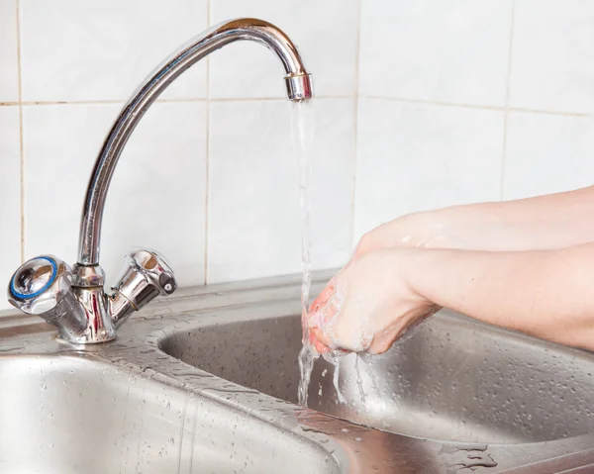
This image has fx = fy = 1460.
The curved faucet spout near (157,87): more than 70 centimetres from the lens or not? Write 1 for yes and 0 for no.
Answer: 1
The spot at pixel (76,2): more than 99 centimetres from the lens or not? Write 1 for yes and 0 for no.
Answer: 1
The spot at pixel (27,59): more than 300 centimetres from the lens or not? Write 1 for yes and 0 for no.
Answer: 0
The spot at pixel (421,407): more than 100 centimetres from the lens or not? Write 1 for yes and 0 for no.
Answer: 1
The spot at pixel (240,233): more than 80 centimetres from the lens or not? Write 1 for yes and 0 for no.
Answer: 1
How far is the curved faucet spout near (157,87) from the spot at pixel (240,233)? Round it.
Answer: Roughly 0.32 metres in a straight line.
